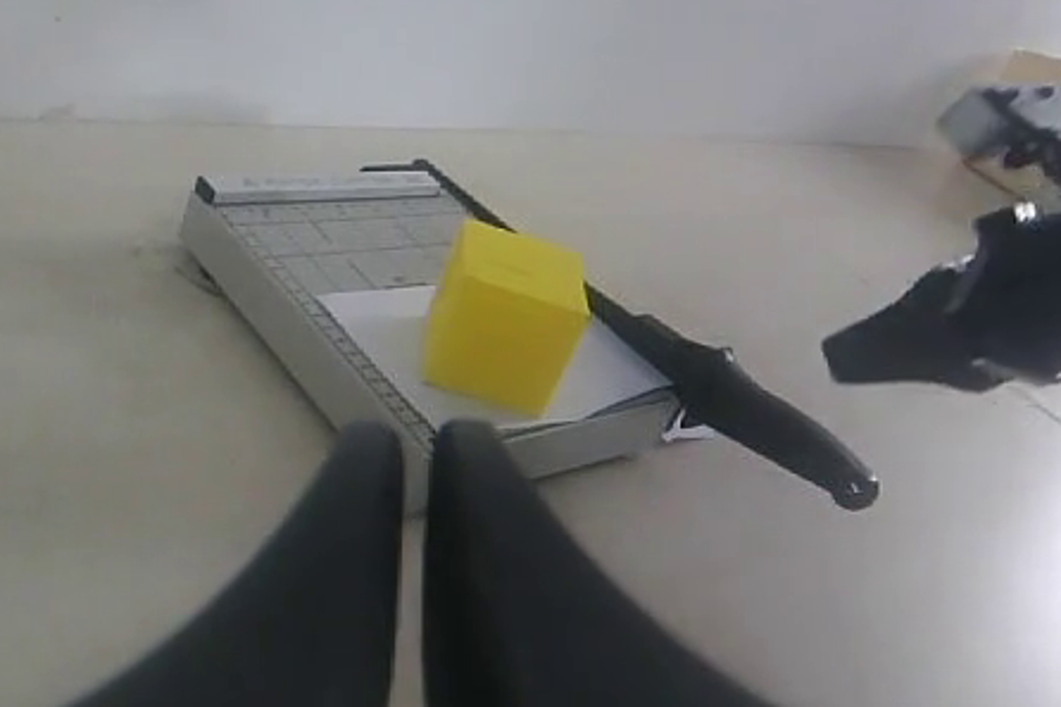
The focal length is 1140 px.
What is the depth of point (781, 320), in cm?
81.0
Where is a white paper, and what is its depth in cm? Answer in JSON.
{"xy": [391, 317], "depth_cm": 56.8}
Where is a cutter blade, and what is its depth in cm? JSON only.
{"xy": [757, 420], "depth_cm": 57.1}
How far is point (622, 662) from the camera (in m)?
0.074
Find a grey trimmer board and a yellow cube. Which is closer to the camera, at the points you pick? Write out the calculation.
Grey trimmer board: at (281, 229), depth ≈ 61.0 cm
Yellow cube: at (505, 317), depth ≈ 51.5 cm
Depths: 51.5 < 61.0
Answer: yellow cube
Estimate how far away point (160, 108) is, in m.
0.751
